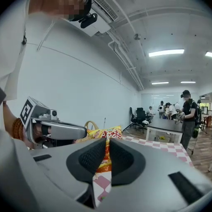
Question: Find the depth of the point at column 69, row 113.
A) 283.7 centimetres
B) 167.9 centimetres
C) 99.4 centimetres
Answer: C)

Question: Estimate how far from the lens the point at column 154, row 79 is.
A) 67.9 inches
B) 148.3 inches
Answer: B)

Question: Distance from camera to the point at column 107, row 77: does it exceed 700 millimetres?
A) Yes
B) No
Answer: A)

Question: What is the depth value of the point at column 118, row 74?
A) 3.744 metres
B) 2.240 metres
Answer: B)

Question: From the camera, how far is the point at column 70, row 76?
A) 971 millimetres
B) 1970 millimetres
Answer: A)

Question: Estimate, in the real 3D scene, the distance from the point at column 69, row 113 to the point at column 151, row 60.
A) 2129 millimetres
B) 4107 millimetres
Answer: B)

